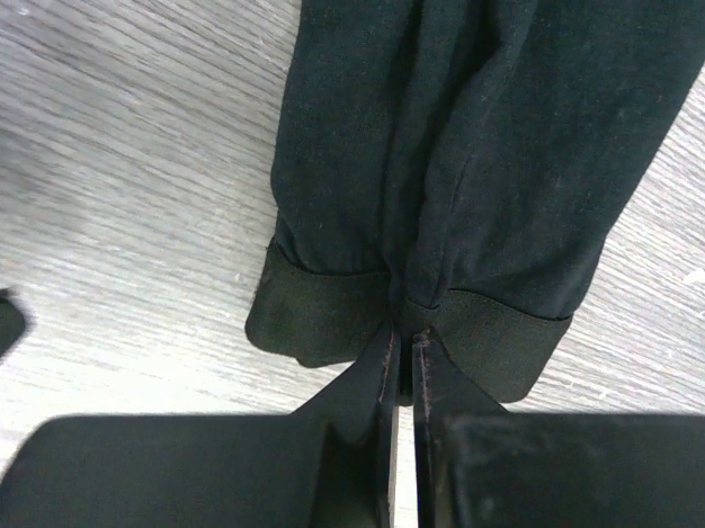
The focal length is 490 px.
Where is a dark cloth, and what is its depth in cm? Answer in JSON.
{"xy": [478, 113], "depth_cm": 11.9}
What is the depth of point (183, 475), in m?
0.03
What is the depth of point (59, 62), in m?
0.12
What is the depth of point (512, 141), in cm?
12.8
